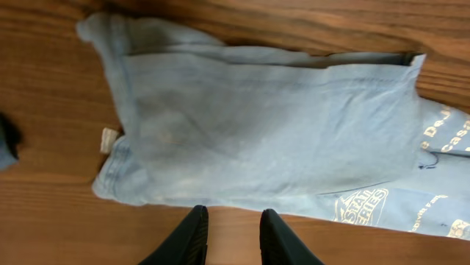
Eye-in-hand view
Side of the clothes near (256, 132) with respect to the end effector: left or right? right
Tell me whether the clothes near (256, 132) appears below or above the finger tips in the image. above
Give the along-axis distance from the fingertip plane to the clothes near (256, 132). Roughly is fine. around 10 centimeters
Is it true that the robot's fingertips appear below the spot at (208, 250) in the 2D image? no
